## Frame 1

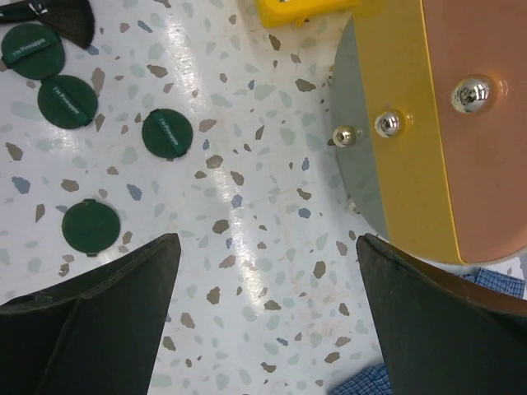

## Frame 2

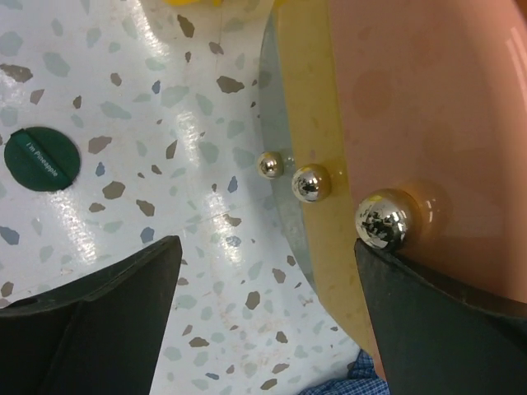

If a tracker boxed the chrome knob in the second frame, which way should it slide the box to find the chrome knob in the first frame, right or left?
Right.
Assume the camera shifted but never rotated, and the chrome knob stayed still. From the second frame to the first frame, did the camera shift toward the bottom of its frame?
Yes.
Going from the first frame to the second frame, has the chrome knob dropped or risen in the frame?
Dropped.
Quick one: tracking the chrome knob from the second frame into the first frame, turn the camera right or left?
Right.
